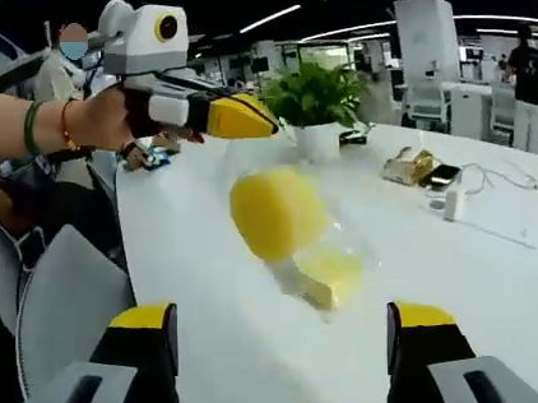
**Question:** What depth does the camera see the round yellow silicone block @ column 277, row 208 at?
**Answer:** approx. 20.7 cm

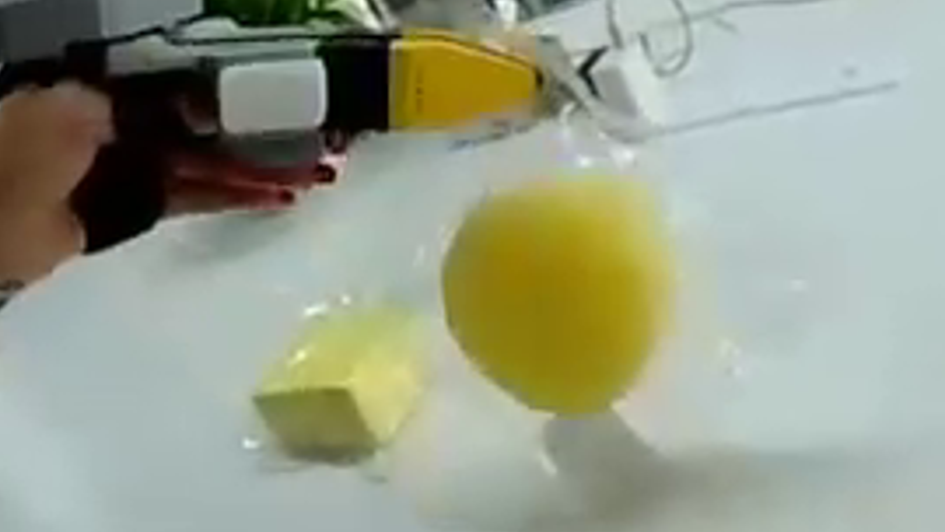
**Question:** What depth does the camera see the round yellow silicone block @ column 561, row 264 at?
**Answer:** approx. 23.7 cm

